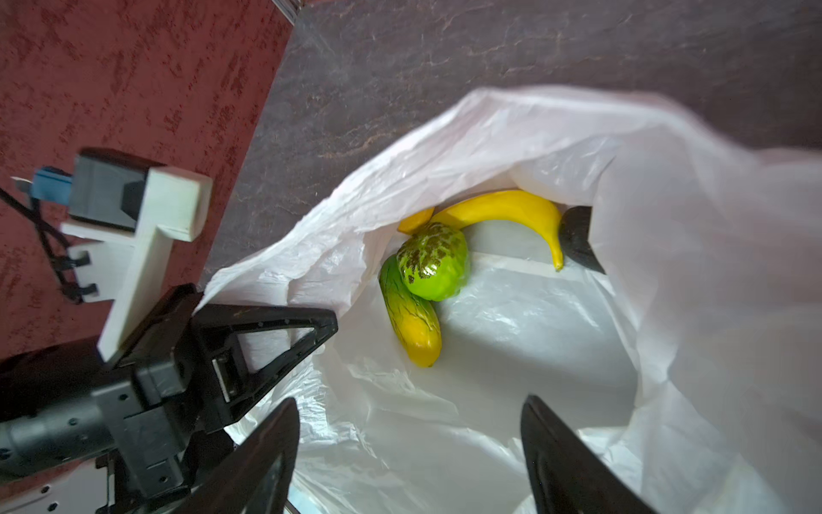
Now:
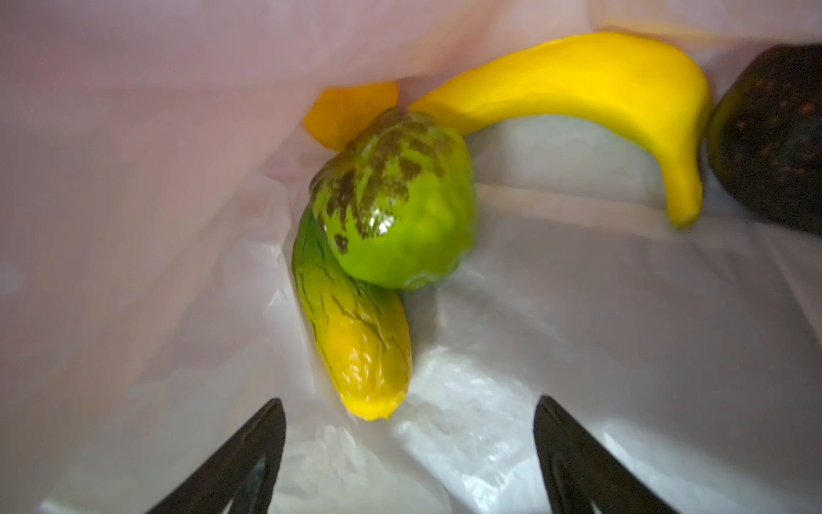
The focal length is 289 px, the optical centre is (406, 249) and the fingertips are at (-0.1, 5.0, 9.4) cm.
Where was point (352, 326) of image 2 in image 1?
[414, 319]
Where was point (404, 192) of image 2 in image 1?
[438, 263]
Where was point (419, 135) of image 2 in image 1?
[446, 240]
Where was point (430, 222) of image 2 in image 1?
[448, 274]
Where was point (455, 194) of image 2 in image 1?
[458, 264]
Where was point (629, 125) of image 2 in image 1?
[533, 227]
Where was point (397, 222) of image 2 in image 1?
[435, 273]
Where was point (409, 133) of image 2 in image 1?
[441, 238]
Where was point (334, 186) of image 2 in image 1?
[410, 256]
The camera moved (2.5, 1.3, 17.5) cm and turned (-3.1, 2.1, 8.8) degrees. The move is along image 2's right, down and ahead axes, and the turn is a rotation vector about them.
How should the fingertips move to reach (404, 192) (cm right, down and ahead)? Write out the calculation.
Match in image 1: (438, 263)
Lens distortion: small, but non-square pixels can throw off triangulation
Estimated depth ~ 10.9 cm
Right of the camera ~ -0.1 cm
Down from the camera ~ -2.0 cm
From the fingertips = (right, down, depth) - fingertips = (-0.1, -2.0, 10.9) - (-0.1, 5.0, 9.4) = (0.0, -7.0, 1.5) cm
Between the fingers? no
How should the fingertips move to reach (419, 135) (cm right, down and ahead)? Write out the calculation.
Match in image 1: (446, 240)
Lens distortion: small, but non-square pixels can throw off triangulation
Estimated depth ~ 11.5 cm
Right of the camera ~ 0.5 cm
Down from the camera ~ -4.2 cm
From the fingertips = (right, down, depth) - fingertips = (0.5, -4.2, 11.5) - (-0.1, 5.0, 9.4) = (0.6, -9.2, 2.1) cm
Between the fingers? no
